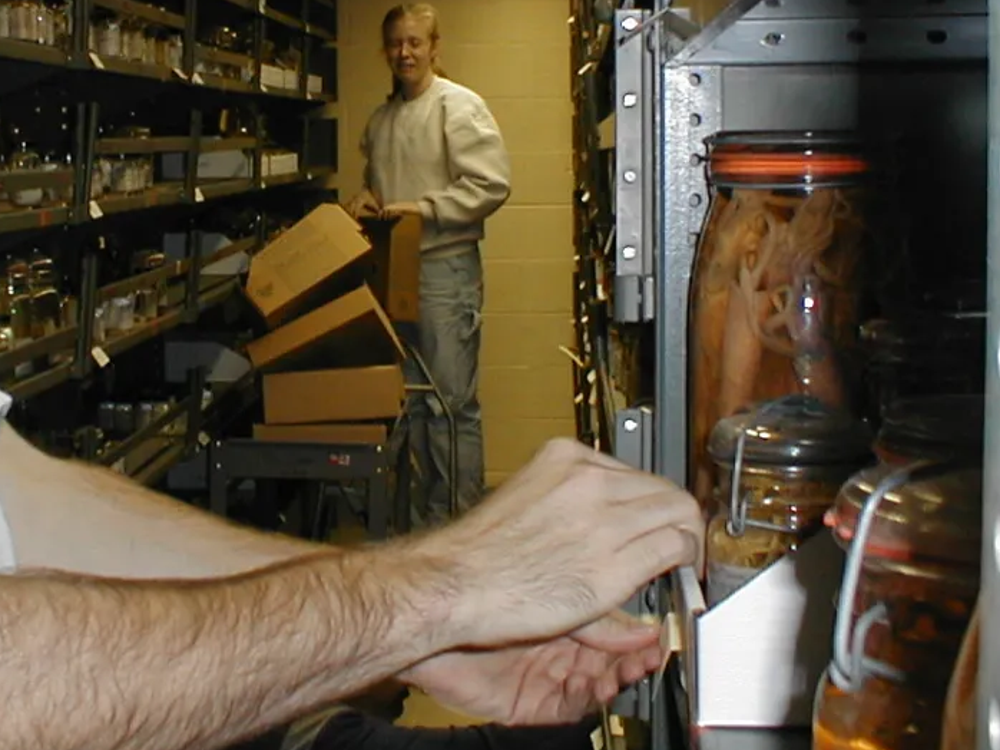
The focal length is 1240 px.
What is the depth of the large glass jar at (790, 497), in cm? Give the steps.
Edges: (704, 559), (871, 437)
Real span ≈ 15.4 cm
Span in the image = √((871 − 704)² + (559 − 437)²) = 207 px
Distance = focal length × real span / span in the image = 1240 × 15.4 / 207 = 92.3 cm
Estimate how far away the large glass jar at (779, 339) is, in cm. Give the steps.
Edges: (717, 133), (708, 496)
Real span ≈ 31.8 cm
Span in the image = √((717 − 708)² + (496 − 133)²) = 363 px
Distance = focal length × real span / span in the image = 1240 × 31.8 / 363 = 108.6 cm
